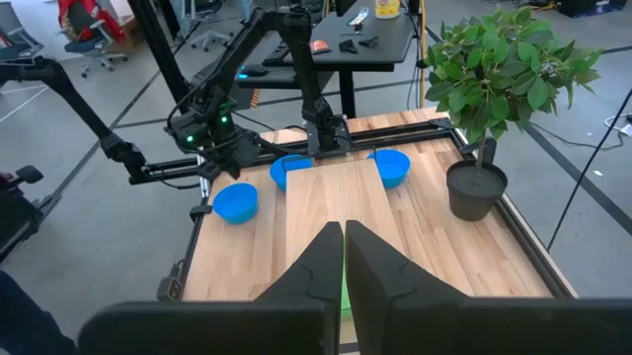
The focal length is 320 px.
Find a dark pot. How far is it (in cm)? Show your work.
Location: (477, 185)
Edge pixels: (476, 168), (476, 220)
Size in the image = 220 − 168 = 52 px
Physical size ≈ 11.5 cm
Distance = focal length × physical size ÷ size in the image = 320 × 11.5 ÷ 52 = 70.8 cm
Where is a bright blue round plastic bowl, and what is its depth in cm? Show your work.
Location: (235, 205)
Edge pixels: (213, 203), (257, 203)
Size in the image = 257 − 213 = 44 px
Physical size ≈ 11.5 cm
Distance = focal length × physical size ÷ size in the image = 320 × 11.5 ÷ 44 = 83.6 cm
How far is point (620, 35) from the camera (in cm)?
300.7
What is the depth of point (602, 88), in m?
2.450
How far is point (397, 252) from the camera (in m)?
0.078
